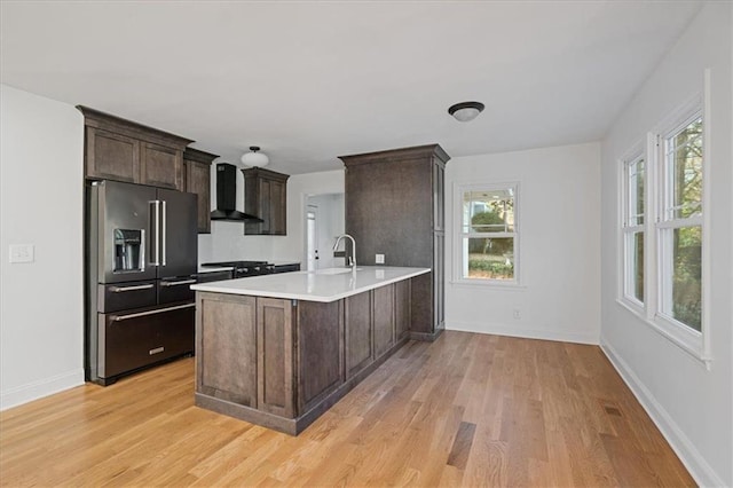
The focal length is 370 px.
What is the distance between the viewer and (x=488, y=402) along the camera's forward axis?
276 cm

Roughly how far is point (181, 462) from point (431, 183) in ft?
11.8

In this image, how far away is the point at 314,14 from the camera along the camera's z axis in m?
1.86

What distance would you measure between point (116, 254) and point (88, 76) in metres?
1.47

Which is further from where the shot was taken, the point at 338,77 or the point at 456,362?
the point at 456,362

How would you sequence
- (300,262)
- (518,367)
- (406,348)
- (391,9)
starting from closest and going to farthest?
1. (391,9)
2. (518,367)
3. (406,348)
4. (300,262)

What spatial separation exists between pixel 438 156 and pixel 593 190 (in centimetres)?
186

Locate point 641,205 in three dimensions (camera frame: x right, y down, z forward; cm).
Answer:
(234, -33, 310)

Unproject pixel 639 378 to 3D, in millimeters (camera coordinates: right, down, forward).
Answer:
(2109, 1039, 2818)

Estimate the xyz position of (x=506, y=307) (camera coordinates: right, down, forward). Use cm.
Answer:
(182, 83, 474)

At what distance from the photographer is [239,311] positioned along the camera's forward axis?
98.2 inches

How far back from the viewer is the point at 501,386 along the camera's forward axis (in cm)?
306

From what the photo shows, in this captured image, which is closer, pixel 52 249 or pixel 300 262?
pixel 52 249

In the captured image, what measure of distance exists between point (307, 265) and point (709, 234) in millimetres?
5219

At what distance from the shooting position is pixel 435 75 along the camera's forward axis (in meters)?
2.55

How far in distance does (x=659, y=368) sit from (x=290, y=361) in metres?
2.43

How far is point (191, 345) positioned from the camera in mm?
3873

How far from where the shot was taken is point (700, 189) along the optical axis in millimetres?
2051

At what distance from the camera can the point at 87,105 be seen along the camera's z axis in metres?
3.04

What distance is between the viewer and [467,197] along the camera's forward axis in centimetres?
498

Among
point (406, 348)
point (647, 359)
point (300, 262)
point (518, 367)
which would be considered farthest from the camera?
point (300, 262)

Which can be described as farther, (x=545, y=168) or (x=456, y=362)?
(x=545, y=168)

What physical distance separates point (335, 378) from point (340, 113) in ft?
7.44
